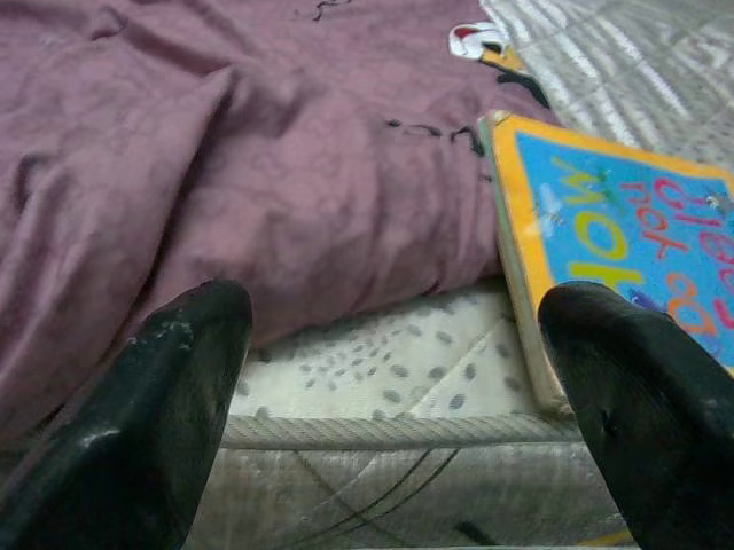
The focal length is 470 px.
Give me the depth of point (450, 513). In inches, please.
Point (450, 513) sits about 8.1 in away.
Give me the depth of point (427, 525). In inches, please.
Point (427, 525) sits about 8.2 in away.
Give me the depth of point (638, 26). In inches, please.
Point (638, 26) sits about 22.8 in away.
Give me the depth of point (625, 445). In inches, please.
Point (625, 445) sits about 2.8 in away.
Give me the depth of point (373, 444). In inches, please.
Point (373, 444) sits about 7.5 in away.
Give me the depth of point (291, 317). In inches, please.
Point (291, 317) sits about 7.6 in away.
